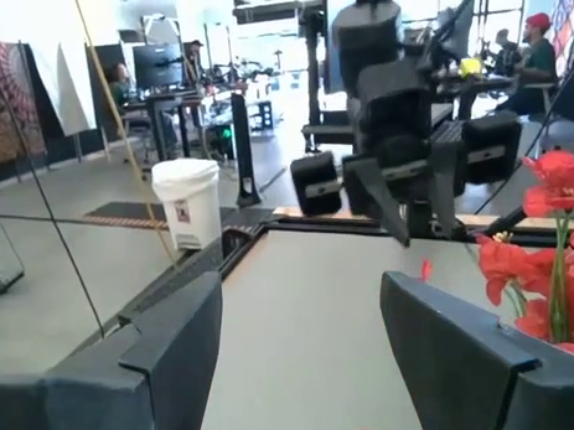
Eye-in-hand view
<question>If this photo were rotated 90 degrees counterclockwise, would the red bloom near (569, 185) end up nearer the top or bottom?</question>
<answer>Top.</answer>
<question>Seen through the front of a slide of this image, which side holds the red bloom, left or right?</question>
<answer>Right.</answer>
